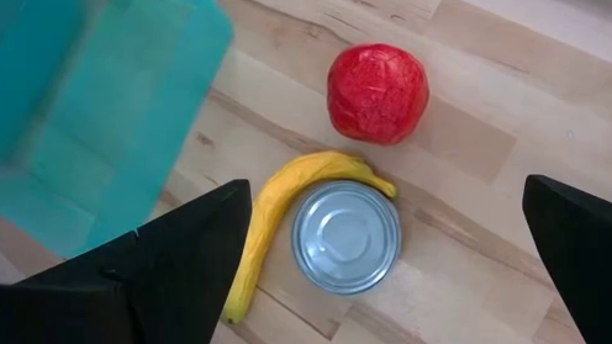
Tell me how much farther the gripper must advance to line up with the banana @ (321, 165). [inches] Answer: 7.8
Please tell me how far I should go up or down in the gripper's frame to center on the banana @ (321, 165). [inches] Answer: down by 3.2
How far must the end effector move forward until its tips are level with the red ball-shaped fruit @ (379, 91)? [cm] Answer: 17.3
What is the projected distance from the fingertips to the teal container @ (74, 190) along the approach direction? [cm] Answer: 26.9
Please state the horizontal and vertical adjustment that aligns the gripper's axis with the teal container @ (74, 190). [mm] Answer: left by 304, then down by 143
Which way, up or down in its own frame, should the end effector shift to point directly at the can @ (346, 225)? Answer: down
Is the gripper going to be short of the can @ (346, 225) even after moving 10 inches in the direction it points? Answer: no
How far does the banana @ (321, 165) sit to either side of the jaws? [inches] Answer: left by 1.6
